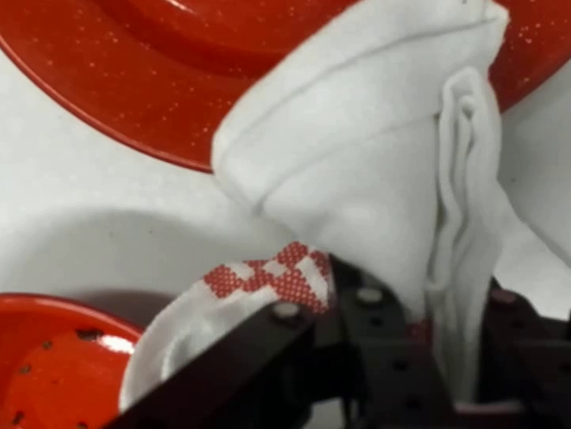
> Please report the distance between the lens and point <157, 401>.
Approximately 9.5 centimetres.
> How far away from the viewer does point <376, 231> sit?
Approximately 13.5 centimetres.
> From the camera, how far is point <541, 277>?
Approximately 22.1 centimetres.
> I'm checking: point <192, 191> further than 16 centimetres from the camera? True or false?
True.
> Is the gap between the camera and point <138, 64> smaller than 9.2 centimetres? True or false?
False.
